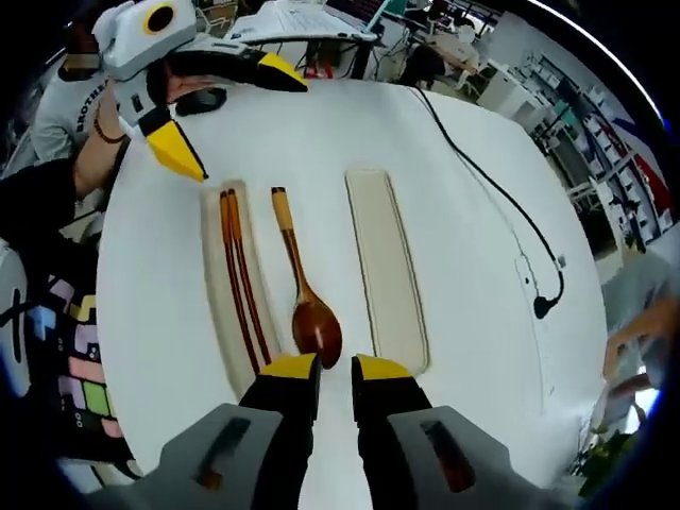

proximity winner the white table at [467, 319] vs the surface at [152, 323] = the surface at [152, 323]
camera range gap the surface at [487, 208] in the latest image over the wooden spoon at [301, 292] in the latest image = 9.6 centimeters
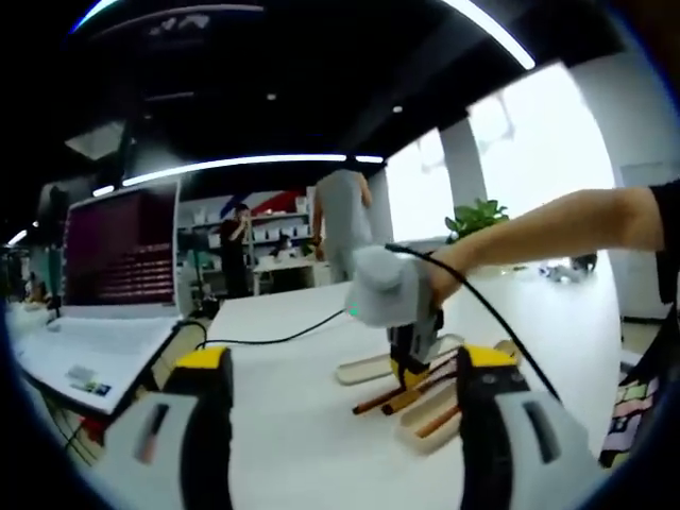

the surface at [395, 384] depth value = 27.2 centimeters
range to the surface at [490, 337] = 34.1 centimeters
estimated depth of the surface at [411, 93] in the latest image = 220.8 centimeters
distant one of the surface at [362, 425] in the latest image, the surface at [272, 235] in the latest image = the surface at [272, 235] in the latest image
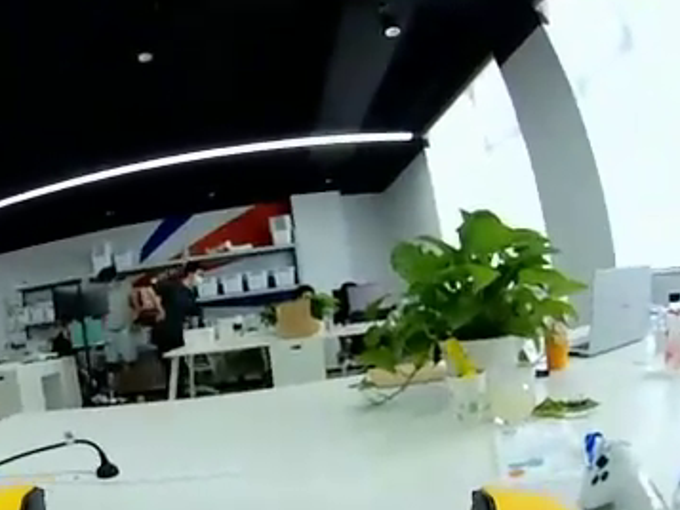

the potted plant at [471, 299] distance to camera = 66.1 centimeters
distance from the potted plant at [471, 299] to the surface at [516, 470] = 31.2 centimeters
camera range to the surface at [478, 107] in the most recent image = 318.8 centimeters
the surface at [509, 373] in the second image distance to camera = 6.1 centimeters
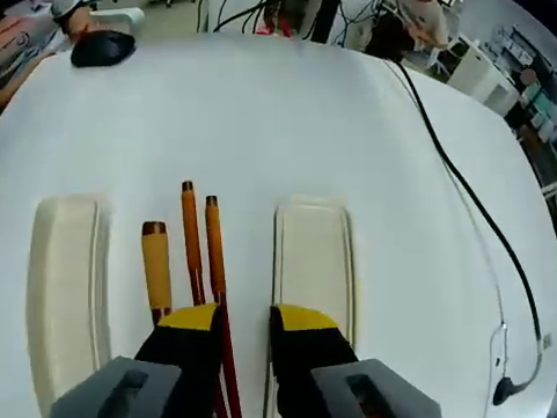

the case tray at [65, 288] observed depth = 10.5 centimeters
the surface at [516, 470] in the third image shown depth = 40.2 centimeters
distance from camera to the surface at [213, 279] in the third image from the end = 398.4 centimeters
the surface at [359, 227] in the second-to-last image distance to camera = 528.8 centimeters
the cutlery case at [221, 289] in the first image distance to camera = 18.5 centimeters
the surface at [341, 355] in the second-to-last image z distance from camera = 398.1 centimeters
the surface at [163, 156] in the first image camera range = 9.5 centimeters
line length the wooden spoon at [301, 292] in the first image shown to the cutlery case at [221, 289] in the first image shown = 7.6 centimeters
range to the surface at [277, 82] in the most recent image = 23.9 centimeters
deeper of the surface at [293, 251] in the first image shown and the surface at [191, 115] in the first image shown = the surface at [191, 115] in the first image shown
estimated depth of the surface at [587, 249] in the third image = 216.6 centimeters
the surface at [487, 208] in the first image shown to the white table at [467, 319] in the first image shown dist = 18.8 centimeters
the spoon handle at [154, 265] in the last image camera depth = 12.8 centimeters
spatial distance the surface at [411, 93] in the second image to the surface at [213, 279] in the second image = 470.7 centimeters
